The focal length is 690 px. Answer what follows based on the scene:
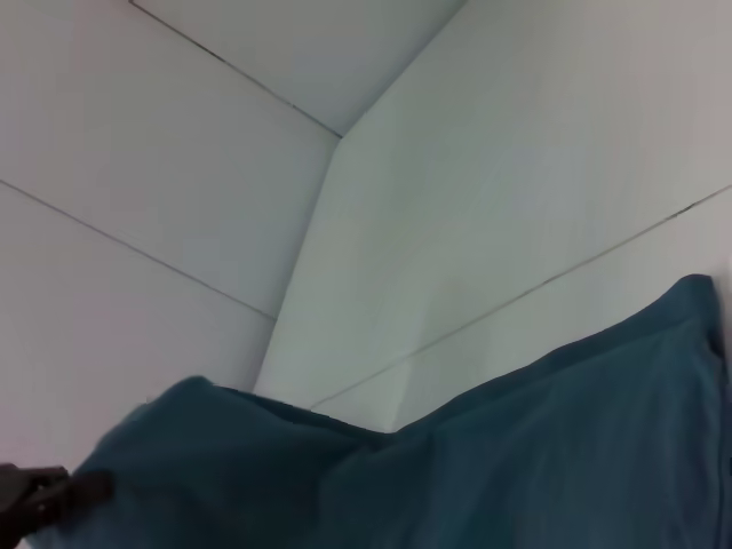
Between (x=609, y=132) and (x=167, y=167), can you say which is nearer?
(x=609, y=132)

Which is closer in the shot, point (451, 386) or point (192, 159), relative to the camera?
point (451, 386)

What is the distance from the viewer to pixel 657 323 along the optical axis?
379mm

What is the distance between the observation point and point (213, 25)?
103.2 centimetres

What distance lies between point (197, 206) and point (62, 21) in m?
0.31

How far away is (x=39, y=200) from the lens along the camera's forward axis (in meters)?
0.93

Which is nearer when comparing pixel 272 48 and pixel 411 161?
pixel 411 161

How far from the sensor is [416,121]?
36.18 inches

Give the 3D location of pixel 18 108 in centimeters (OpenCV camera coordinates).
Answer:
(-47.4, -22.7, 93.6)

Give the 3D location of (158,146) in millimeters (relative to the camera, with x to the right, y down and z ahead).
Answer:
(-316, -192, 1026)

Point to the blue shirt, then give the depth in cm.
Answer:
[515,459], 42.4 cm

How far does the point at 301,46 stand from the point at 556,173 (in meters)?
0.62

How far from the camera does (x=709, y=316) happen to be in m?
0.35

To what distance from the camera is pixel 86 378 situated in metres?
0.89

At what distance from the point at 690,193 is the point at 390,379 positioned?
1.016 feet

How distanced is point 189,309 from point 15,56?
412 mm

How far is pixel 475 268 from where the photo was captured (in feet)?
1.94

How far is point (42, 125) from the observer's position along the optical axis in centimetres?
94.8
